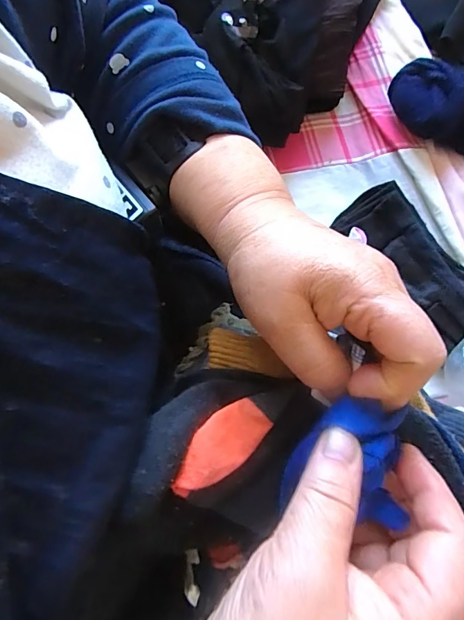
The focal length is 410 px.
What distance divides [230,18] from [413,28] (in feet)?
0.950

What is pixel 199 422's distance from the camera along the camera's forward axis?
0.239 meters

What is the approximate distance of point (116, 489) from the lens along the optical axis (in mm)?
218

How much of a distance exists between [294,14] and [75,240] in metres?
0.439

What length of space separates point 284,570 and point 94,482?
3.71 inches

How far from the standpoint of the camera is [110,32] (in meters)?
0.238

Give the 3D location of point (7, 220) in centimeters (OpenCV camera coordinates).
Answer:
(-9.0, -3.8, 16.8)

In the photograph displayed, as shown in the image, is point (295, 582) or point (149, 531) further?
point (149, 531)

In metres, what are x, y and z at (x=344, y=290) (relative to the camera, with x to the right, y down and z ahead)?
(0.053, -0.011, 0.192)

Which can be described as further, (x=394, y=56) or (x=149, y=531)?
(x=394, y=56)

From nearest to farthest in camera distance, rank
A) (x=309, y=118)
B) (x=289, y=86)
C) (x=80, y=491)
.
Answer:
(x=80, y=491) → (x=289, y=86) → (x=309, y=118)

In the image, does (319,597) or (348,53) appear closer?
(319,597)

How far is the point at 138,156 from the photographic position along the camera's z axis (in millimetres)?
254

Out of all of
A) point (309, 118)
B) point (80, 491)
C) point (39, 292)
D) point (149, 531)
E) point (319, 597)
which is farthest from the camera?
point (309, 118)

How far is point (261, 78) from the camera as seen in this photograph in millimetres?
447

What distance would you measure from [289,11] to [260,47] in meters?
0.058

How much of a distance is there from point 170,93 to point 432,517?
0.845 ft

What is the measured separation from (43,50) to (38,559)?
0.246 m

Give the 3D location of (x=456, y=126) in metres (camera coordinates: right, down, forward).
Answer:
(0.266, -0.218, 0.449)

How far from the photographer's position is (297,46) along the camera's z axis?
0.457 meters

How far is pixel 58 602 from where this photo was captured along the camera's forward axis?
0.682ft

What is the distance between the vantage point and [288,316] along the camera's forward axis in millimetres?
203

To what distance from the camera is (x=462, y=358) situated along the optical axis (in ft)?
1.422
